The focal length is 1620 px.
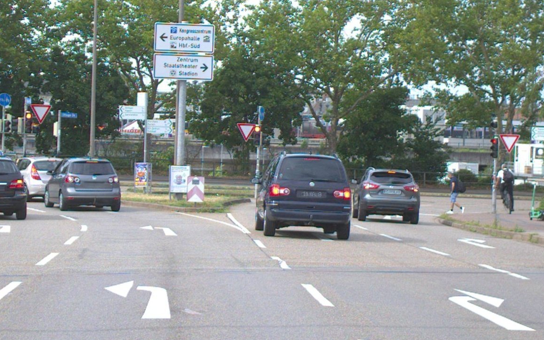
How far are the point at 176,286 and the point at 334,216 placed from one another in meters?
14.0

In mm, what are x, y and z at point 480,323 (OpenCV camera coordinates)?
(1947, 1426, 15251)

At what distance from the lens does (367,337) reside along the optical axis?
1335 cm

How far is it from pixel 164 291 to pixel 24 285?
1683mm

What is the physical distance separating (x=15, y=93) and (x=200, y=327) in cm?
6148

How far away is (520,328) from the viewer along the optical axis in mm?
14791

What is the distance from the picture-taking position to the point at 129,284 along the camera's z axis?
727 inches

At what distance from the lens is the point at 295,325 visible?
1416 centimetres

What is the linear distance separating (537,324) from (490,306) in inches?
67.2

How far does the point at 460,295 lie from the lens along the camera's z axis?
18393mm

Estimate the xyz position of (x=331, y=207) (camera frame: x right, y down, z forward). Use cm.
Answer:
(118, 73, 3202)

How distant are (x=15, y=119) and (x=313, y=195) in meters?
44.2

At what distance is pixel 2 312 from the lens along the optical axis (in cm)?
1487

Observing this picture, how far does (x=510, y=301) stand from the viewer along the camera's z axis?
17.8 meters

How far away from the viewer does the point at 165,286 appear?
59.6 feet

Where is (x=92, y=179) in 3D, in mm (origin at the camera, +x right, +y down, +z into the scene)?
(-5127, 277, 46028)

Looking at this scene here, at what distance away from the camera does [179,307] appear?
50.9ft
